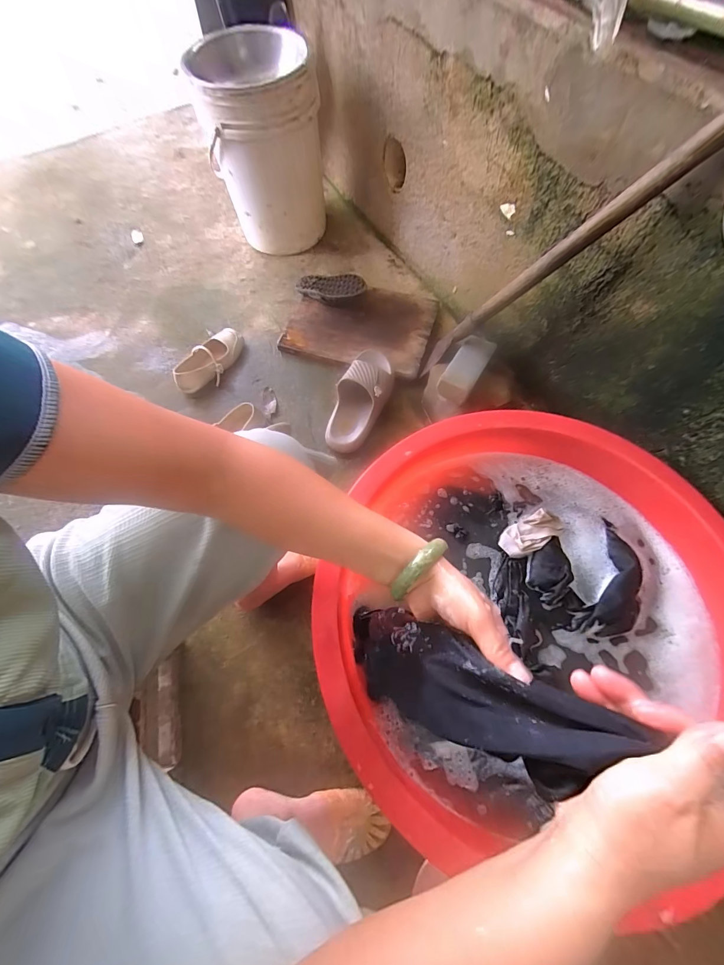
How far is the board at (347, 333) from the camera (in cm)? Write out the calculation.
Edge pixels: (293, 310), (429, 340)
Actual span ≈ 36.0 cm
Apparent span = √((429 − 293)² + (340 − 310)²) = 139 px
Focal length ≈ 360 px
Depth = focal length × actual span ÷ apparent span = 360 × 36.0 ÷ 139 = 93.2 cm
